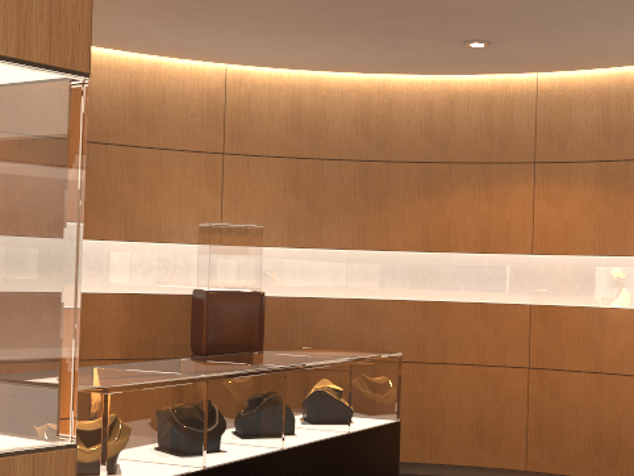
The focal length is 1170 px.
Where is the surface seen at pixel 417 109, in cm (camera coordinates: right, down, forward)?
(84, -107, 970)

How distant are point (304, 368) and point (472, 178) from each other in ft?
14.6

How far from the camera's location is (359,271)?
9.73 meters

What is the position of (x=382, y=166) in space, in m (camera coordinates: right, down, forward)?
(0.55, -0.60, 9.74)

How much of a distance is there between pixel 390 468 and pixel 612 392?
10.5 ft

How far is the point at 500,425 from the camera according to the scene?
369 inches

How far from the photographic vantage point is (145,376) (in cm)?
464

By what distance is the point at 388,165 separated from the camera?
9.73m

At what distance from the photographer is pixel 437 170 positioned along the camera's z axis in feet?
31.6

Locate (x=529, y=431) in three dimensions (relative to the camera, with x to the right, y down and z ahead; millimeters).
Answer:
(1707, 1565, 9254)

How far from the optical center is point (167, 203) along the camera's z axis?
9.48 metres

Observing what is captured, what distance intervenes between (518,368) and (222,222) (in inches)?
105

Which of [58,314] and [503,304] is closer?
[58,314]

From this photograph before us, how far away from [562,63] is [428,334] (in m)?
2.48

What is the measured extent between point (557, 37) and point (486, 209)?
2.00 m

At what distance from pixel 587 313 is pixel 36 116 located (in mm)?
8146

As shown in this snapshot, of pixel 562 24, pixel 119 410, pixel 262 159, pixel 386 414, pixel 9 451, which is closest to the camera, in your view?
pixel 9 451

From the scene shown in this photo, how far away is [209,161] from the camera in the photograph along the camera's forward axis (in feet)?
31.5

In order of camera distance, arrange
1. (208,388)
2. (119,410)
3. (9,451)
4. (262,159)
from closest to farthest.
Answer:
(9,451), (119,410), (208,388), (262,159)

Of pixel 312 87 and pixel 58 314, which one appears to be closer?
pixel 58 314

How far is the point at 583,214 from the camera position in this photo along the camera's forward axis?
9077mm

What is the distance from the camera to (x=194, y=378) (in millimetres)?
4666

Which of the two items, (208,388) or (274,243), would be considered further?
(274,243)
